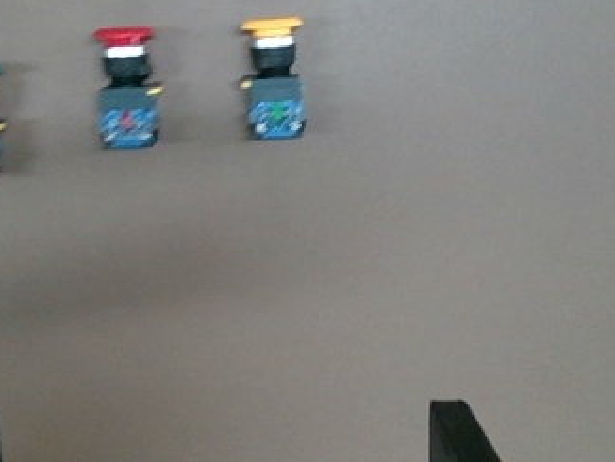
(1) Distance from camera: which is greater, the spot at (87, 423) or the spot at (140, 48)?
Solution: spot at (87, 423)
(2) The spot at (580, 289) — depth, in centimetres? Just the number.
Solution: 54.2
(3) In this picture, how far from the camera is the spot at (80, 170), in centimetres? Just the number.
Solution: 49.6
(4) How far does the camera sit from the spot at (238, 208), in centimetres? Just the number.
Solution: 51.1
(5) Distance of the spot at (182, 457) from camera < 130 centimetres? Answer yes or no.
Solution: yes
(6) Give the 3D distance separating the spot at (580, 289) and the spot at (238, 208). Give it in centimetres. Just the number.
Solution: 25.2
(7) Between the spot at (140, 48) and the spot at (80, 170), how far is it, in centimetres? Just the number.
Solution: 9.9
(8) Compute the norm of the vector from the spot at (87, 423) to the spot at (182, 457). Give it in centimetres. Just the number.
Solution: 7.4
